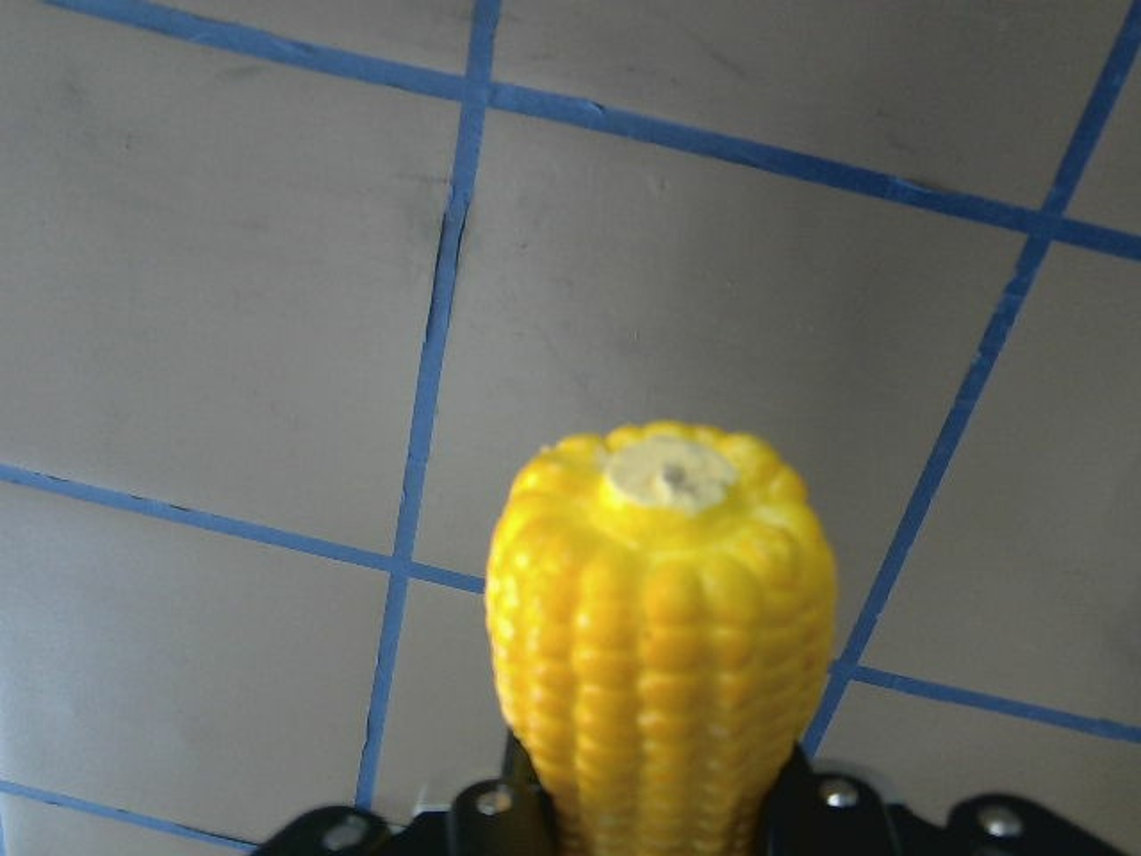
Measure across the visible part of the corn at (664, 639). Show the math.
True size ≈ 4.4 cm
Opposite edges: (491, 639), (831, 639)
Apparent size = 831 - 491 = 340 px
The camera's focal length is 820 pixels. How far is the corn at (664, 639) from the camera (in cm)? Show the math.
Distance = focal length · true size / apparent size = 820 · 4.4 / 340 = 10.6 cm
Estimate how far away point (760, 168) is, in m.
0.338
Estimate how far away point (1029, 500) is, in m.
0.386
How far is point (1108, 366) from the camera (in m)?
0.358
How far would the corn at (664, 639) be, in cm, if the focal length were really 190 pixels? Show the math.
Distance = focal length · true size / apparent size = 190 · 4.4 / 340 = 2.5 cm
